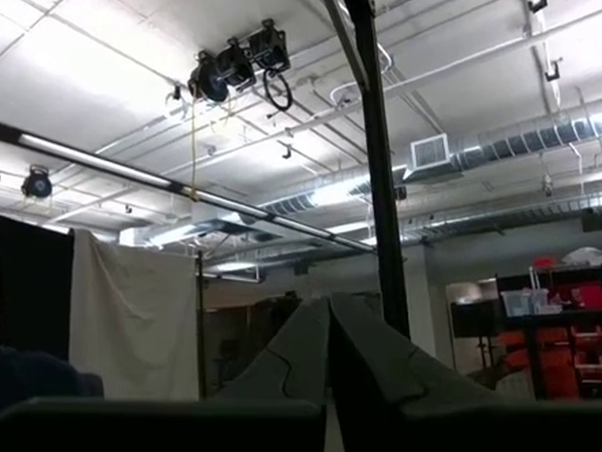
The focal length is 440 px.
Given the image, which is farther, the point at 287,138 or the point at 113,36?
the point at 287,138

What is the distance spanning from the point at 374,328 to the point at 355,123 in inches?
152.34

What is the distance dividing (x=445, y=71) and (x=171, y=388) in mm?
2813

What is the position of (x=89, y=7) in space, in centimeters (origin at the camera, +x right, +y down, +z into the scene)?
(-121.2, -125.0, 249.7)

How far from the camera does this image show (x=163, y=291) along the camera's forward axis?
2.90 meters

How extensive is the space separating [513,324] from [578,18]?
78.14 inches

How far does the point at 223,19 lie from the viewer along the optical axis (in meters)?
2.71

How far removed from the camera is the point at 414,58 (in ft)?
10.40

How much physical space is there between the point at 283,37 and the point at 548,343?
2463 mm

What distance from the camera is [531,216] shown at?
4.86 meters

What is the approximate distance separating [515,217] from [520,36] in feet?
7.59

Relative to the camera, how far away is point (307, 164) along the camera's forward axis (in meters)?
4.29

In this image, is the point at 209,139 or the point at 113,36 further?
the point at 209,139

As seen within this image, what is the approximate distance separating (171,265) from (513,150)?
2846 millimetres

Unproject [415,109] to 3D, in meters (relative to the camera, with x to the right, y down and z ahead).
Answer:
(0.914, -0.929, 3.626)

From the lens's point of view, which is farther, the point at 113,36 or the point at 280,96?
the point at 280,96

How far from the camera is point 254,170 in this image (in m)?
4.28

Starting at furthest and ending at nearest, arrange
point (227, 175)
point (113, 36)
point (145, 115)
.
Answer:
point (227, 175) > point (145, 115) > point (113, 36)

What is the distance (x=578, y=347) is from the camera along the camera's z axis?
8.348ft

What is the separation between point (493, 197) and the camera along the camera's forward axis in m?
4.93

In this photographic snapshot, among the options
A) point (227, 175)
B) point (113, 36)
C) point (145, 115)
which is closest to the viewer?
point (113, 36)

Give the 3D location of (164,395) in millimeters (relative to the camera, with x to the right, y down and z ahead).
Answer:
(-850, 1052, 2693)

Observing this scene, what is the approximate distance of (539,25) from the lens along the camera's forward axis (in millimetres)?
2988
